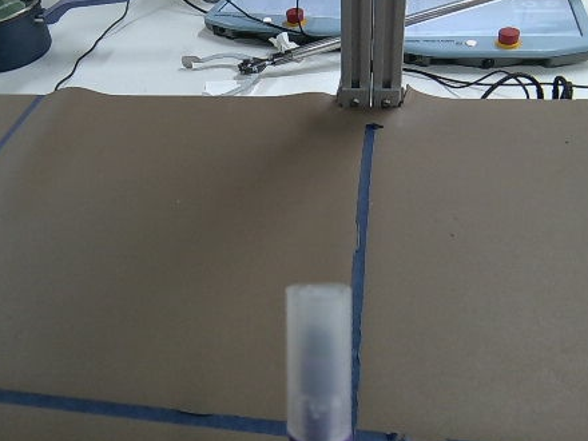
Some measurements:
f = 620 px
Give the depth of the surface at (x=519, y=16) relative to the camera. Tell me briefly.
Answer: 37.6 inches from the camera.
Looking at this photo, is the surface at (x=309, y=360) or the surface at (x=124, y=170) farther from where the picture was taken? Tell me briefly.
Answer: The surface at (x=124, y=170) lies farther out.
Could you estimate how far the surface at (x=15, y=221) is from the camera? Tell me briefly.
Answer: It's roughly 22.2 inches from the lens.
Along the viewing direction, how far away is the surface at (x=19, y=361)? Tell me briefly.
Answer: The surface at (x=19, y=361) sits about 17.5 inches away.
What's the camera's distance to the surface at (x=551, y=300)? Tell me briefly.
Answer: 18.1 inches, roughly.
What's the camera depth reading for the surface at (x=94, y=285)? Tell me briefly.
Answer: The depth is 19.5 inches.
